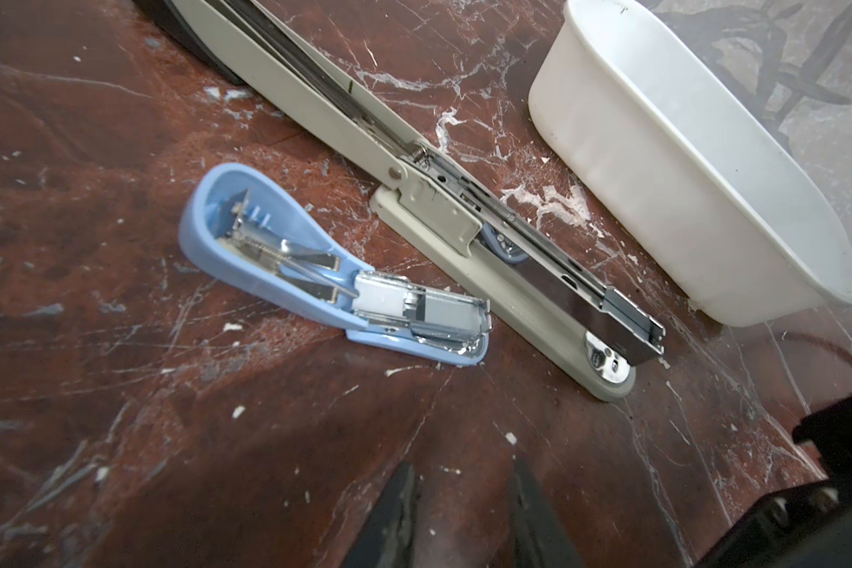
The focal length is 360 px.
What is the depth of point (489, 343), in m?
0.16
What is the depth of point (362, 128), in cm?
14.8
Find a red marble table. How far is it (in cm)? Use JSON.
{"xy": [200, 457], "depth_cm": 10.1}
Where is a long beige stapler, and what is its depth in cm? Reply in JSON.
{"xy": [450, 206], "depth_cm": 15.1}
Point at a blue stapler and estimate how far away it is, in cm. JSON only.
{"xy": [334, 284], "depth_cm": 12.0}
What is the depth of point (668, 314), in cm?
23.4
